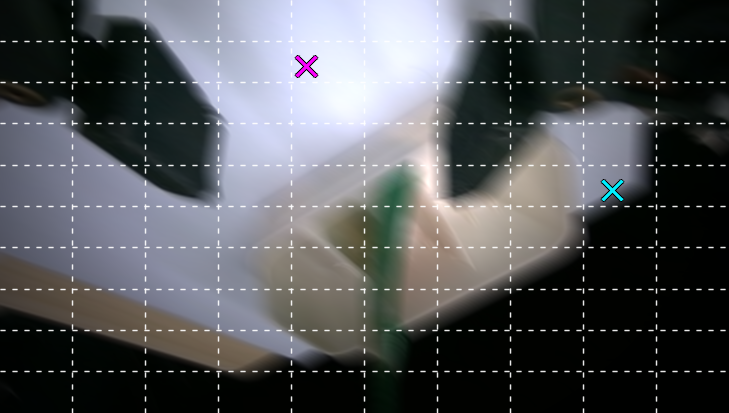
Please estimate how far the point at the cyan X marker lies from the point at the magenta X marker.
395 mm
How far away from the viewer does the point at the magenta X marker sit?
241 mm
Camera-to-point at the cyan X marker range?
442 mm
